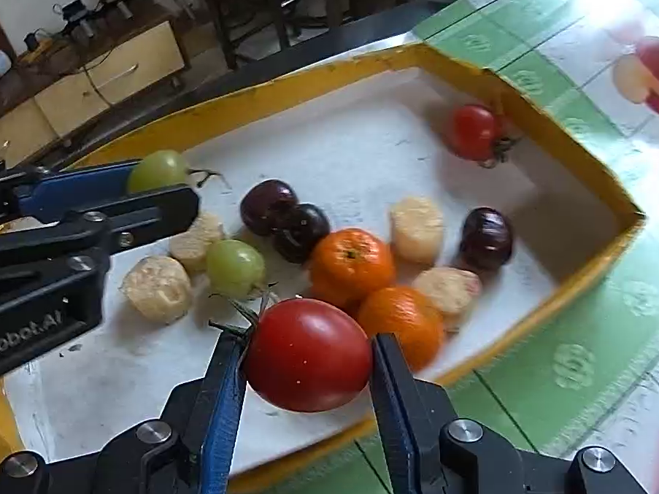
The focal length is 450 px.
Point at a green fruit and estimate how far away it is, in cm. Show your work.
Pixel: (236, 267)
Endpoints: (205, 269), (266, 269)
Size in the image = 266 − 205 = 61 px
Real size ≈ 2.8 cm
Distance = focal length × real size / size in the image = 450 × 2.8 / 61 = 20.7 cm
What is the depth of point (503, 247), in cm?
18.6
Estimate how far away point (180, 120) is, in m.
0.244
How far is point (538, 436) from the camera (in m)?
0.152
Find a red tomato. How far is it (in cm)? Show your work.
Pixel: (309, 354)
Endpoints: (249, 344), (370, 369)
Size in the image = √((370 − 249)² + (369 − 344)²) = 124 px
Real size ≈ 3.0 cm
Distance = focal length × real size / size in the image = 450 × 3.0 / 124 = 10.9 cm
